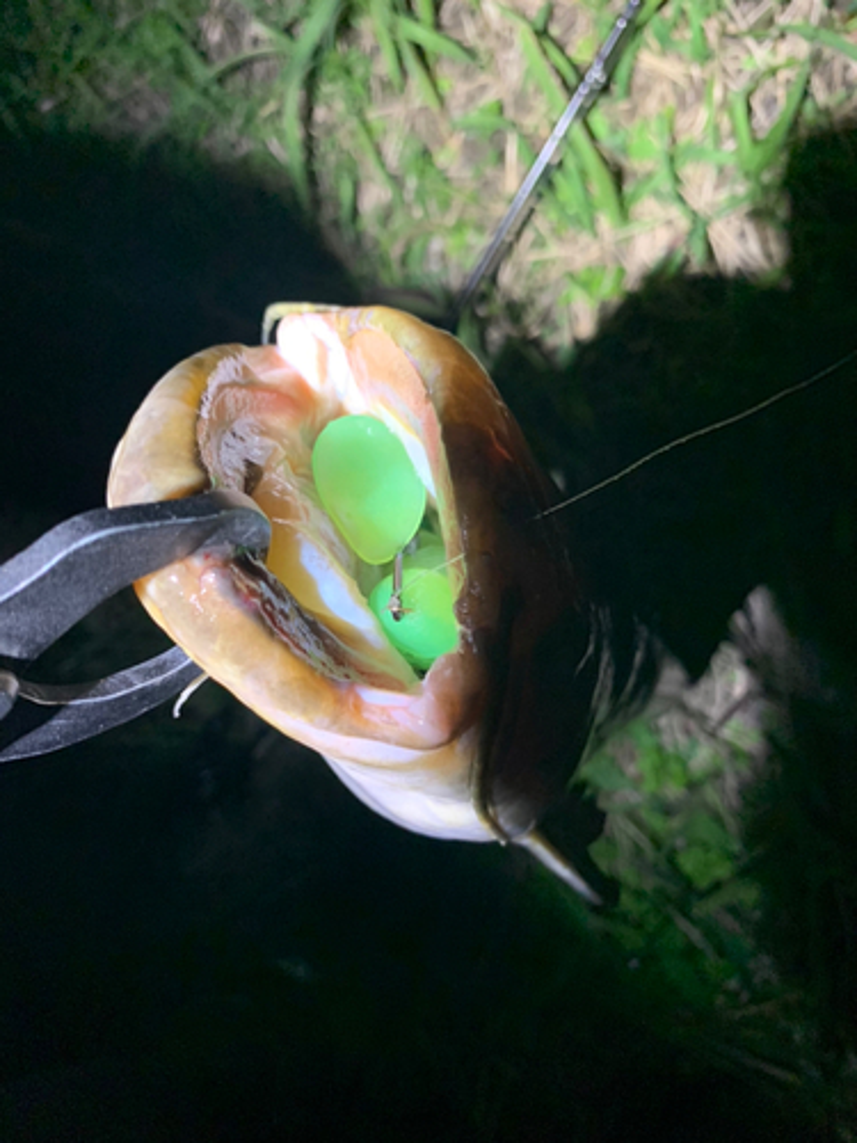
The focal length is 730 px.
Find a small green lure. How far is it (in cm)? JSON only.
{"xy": [419, 609], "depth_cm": 14.7}
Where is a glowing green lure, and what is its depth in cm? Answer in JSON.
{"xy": [369, 485], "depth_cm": 15.6}
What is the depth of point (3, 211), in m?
0.193
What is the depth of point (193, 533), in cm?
11.6
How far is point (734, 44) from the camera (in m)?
0.184
